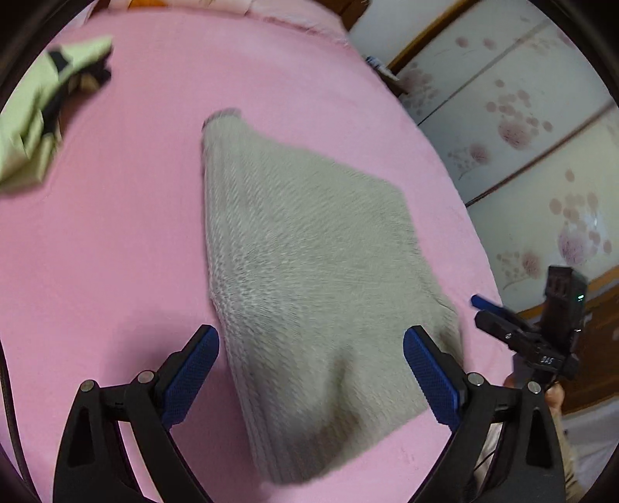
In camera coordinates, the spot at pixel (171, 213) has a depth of 190 mm.
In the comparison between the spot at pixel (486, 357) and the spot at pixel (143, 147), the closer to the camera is the spot at pixel (143, 147).
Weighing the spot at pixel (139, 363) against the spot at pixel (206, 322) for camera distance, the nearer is the spot at pixel (139, 363).
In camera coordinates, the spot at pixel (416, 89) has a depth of 1330 mm.
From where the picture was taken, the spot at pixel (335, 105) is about 464 mm away.
